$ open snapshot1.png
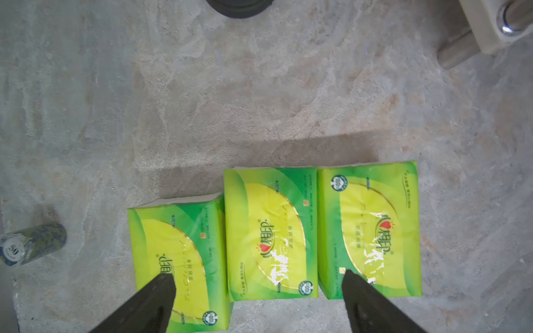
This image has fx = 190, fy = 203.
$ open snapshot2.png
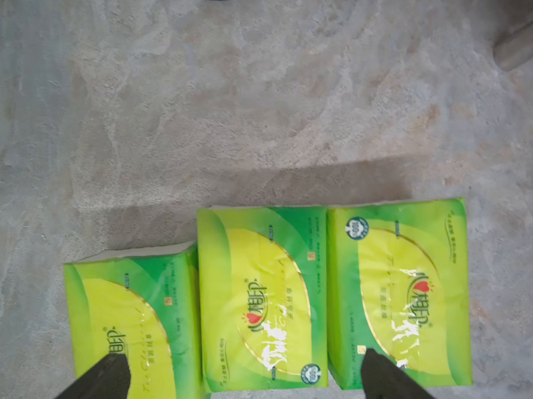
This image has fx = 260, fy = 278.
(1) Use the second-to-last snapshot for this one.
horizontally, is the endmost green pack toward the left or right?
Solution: right
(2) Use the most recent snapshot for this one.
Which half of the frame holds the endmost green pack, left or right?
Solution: right
